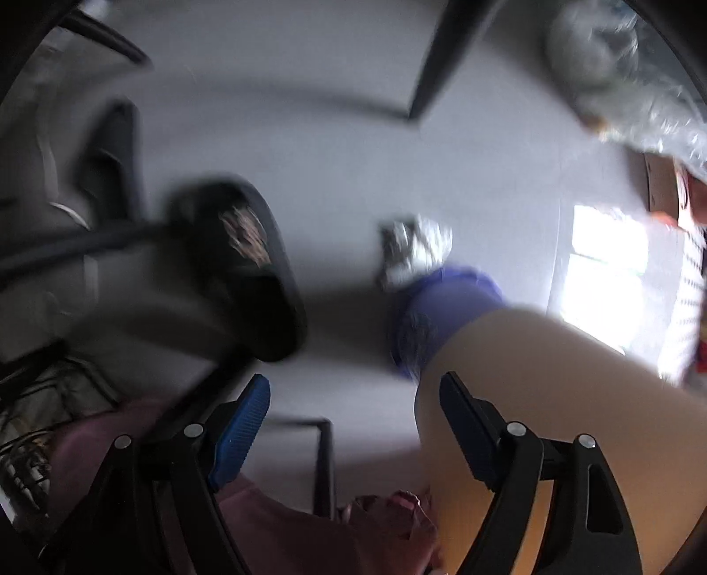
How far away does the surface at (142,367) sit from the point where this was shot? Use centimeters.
29.0 centimeters
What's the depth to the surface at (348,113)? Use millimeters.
248 millimeters
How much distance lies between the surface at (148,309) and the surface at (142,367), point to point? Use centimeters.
9.7 centimeters
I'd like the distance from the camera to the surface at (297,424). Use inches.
13.8 inches
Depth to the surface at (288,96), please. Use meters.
0.235 meters
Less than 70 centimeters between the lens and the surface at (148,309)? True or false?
True
